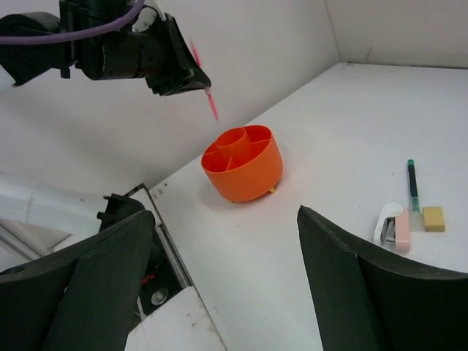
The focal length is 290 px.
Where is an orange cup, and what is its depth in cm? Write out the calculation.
Position in the image: (243, 162)
Endpoints: (208, 176), (279, 151)
Size in the image = √((279 - 208)² + (176 - 151)²) = 75 px
True size ≈ 13.7 cm
Depth = focal length · true size / size in the image = 290 · 13.7 / 75 = 53.0 cm
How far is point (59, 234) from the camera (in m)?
0.731
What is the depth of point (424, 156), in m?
0.466
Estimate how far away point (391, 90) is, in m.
0.653
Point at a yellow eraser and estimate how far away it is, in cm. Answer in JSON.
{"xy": [434, 222], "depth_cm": 36.1}
